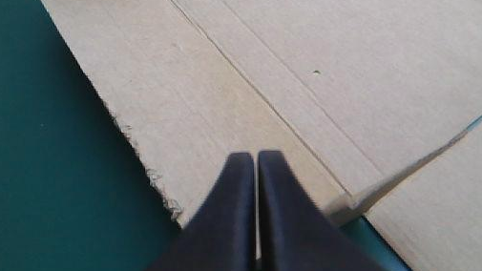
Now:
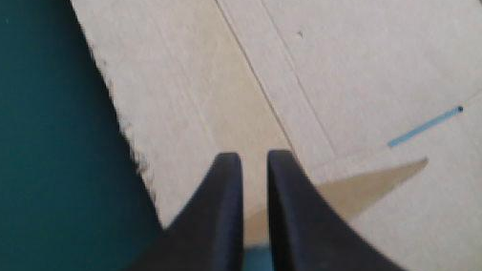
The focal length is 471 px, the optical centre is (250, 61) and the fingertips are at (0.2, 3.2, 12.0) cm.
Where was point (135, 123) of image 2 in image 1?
[164, 174]
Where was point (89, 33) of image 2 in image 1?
[111, 106]
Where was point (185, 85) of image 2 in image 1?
[210, 134]
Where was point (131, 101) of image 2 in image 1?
[158, 155]
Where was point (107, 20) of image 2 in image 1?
[127, 93]
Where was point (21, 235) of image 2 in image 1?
out of view
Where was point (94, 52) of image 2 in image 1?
[117, 121]
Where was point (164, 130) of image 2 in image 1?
[195, 176]
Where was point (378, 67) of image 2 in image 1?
[403, 82]
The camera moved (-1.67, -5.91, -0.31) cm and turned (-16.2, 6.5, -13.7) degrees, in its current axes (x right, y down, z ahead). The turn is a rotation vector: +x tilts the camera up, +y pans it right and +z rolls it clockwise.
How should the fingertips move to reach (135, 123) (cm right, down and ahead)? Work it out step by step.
Same point in image 1: (164, 174)
Lens distortion: small
With the camera's turn undone = (164, 174) rotated by (16.2, -6.5, 13.7) degrees = (101, 11)
Parallax in y = 11 - 123 = -112 px
Pixels from centre = 11 - 61 = -50 px
Depth = (focal length * move down - pixels from centre * move ahead) / parallax = (471 * (-5.91) - (-50) * (-0.31)) / (-112) = (-2783.61 - 15.5) / (-112) = -2799.11 / (-112) = 25.0 cm
Right of the camera = (x - centre x) * depth / focal length = (135 - 250) * 25.0 / 471 = -6.1 cm
Down from the camera = (y - centre y) * depth / focal length = (123 - 61) * 25.0 / 471 = 3.3 cm
From the fingertips = (right, down, depth) - fingertips = (-6.1, 3.3, 25.0) - (0.2, 3.2, 12.0) = (-6.3, 0.1, 13.0) cm
Would the fingertips close on that exact spot? no
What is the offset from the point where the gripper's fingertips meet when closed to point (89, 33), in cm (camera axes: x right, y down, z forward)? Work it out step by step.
Same point in image 1: (111, 106)
Lens distortion: small
With the camera's turn undone = (111, 106) rotated by (16.2, -6.5, 13.7) degrees = (56, -72)
Parallax in y = -72 - 33 = -105 px
Pixels from centre = -72 - 61 = -133 px
Depth = (focal length * move down - pixels from centre * move ahead) / parallax = (471 * (-5.91) - (-133) * (-0.31)) / (-105) = (-2783.61 - 41.23) / (-105) = -2824.84 / (-105) = 26.9 cm
Right of the camera = (x - centre x) * depth / focal length = (89 - 250) * 26.9 / 471 = -9.2 cm
Down from the camera = (y - centre y) * depth / focal length = (33 - 61) * 26.9 / 471 = -1.6 cm
From the fingertips = (right, down, depth) - fingertips = (-9.2, -1.6, 26.9) - (0.2, 3.2, 12.0) = (-9.4, -4.8, 14.9) cm
Would the fingertips close on that exact spot? no
